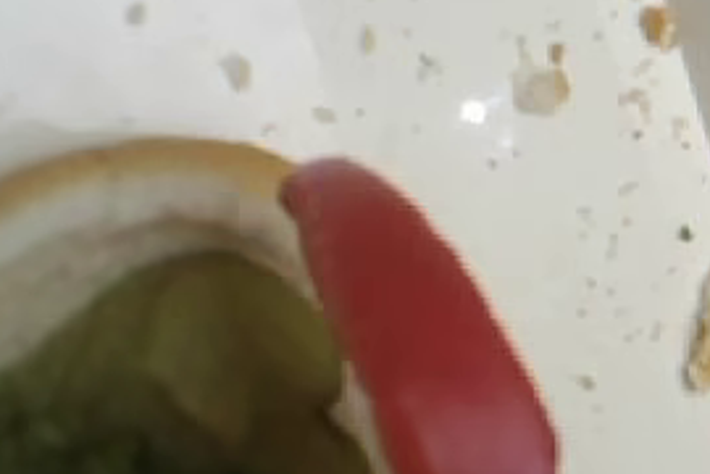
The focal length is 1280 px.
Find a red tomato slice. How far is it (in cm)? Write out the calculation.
Pixel: (461, 417)
Edge pixels: (388, 451), (531, 385)
Size in pixels = √((531 - 388)² + (451 - 385)²) = 157 px
Actual size ≈ 1.2 cm
Distance from the camera = focal length × actual size / size in pixels = 1280 × 1.2 / 157 = 9.8 cm
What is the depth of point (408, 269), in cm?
10.0
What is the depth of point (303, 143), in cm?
15.7
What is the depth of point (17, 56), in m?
0.135
